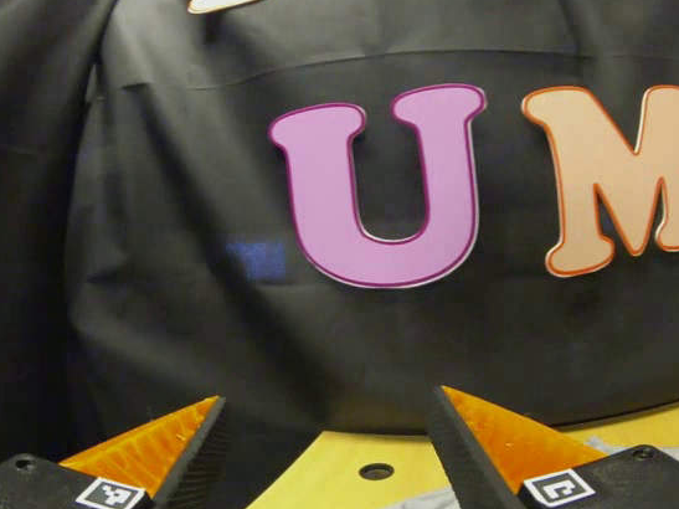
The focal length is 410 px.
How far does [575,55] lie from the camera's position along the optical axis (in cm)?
47.3

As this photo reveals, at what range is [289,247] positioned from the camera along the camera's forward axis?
1.982 feet

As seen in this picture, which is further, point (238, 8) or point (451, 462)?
point (238, 8)

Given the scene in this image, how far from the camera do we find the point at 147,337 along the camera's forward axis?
0.626 m

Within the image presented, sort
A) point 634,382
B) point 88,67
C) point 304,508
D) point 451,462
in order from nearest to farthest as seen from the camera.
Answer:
point 451,462 → point 304,508 → point 634,382 → point 88,67

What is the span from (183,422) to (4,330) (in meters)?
0.535

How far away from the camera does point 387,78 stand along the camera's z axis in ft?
1.780

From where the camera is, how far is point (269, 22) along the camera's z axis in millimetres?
575

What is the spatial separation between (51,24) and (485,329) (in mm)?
929

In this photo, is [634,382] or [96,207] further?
[96,207]

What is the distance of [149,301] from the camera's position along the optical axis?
2.062 feet

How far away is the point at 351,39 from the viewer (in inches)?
21.60

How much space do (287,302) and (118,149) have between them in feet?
1.383

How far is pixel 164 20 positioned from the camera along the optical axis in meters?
0.602

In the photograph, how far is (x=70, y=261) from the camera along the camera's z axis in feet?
1.928

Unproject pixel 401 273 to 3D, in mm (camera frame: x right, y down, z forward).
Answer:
(90, 32, 568)

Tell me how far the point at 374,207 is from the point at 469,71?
0.280m

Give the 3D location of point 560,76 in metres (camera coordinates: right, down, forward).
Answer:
(0.345, -0.300, 0.484)

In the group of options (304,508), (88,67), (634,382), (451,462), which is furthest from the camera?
(88,67)

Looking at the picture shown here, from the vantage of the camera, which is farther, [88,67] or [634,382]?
[88,67]

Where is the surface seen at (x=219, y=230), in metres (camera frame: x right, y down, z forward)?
(-0.194, -0.042, 0.618)

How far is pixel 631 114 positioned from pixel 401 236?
0.437m

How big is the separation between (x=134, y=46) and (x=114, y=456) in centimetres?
78.5
